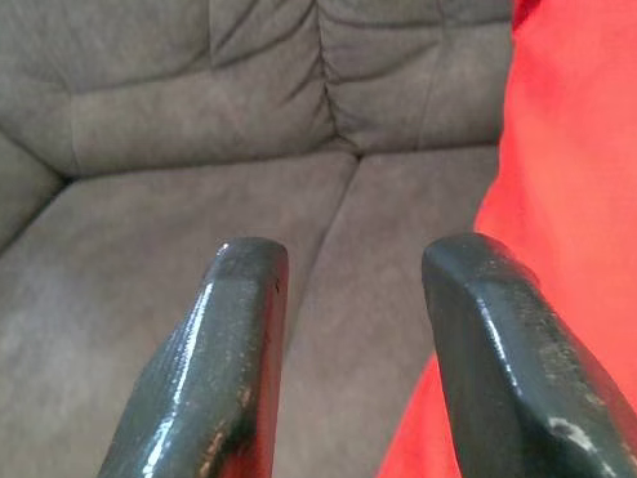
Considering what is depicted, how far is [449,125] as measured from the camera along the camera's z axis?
1.898 feet

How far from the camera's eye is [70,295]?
581 mm

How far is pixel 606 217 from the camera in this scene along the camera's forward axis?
300mm

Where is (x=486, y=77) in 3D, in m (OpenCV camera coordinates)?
(0.175, -0.167, 0.541)

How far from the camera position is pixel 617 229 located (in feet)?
0.959

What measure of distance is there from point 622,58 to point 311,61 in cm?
34.7

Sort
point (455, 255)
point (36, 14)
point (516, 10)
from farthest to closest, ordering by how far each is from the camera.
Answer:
point (36, 14), point (516, 10), point (455, 255)

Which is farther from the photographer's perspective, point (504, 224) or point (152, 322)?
point (152, 322)

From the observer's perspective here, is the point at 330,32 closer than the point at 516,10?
No

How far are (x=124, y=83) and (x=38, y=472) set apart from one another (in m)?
0.475

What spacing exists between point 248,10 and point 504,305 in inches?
24.29

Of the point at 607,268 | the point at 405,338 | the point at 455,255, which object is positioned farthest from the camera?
the point at 405,338

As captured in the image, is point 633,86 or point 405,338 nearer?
point 633,86

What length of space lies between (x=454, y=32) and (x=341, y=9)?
129mm

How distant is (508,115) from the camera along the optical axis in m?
0.418

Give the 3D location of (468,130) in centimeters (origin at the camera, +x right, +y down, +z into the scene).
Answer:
(16.4, -11.8, 57.2)

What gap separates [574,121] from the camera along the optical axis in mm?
362

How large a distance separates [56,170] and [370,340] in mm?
630

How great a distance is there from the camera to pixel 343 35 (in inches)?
23.38

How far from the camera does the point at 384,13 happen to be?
56.0 cm

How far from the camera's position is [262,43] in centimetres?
62.6

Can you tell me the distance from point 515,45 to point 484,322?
0.485 m

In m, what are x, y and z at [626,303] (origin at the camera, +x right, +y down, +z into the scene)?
(0.156, 0.033, 0.265)
